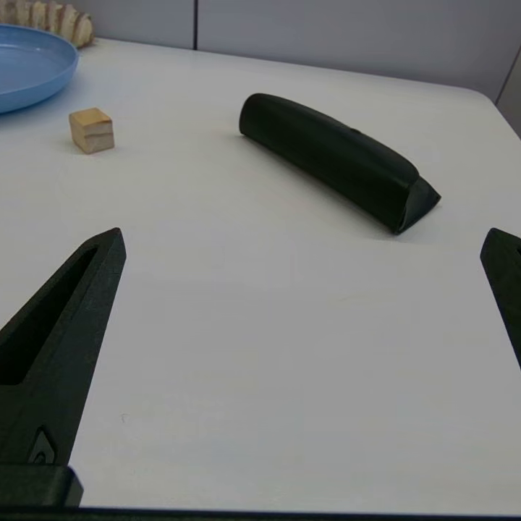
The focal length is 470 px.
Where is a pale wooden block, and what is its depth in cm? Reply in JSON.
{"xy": [92, 124], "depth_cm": 36.9}
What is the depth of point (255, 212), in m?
0.338
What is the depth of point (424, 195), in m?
0.336
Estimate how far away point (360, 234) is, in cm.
32.9
